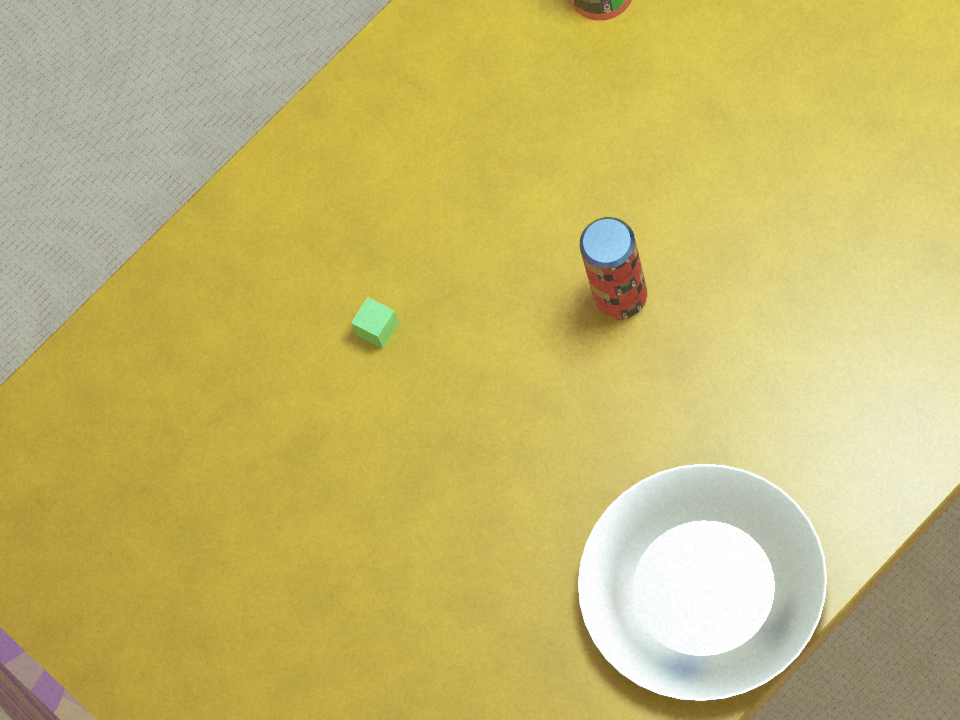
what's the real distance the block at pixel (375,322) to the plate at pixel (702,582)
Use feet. Roughly 1.4ft
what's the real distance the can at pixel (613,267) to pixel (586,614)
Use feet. Roughly 1.1ft
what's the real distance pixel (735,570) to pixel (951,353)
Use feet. Roughly 1.0ft
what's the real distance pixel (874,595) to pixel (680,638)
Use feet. Roughly 3.2ft
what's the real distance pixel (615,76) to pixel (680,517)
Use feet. Roughly 1.6ft
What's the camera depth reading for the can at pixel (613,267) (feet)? Roughly 10.9ft
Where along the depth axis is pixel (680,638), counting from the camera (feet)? Roughly 10.8ft
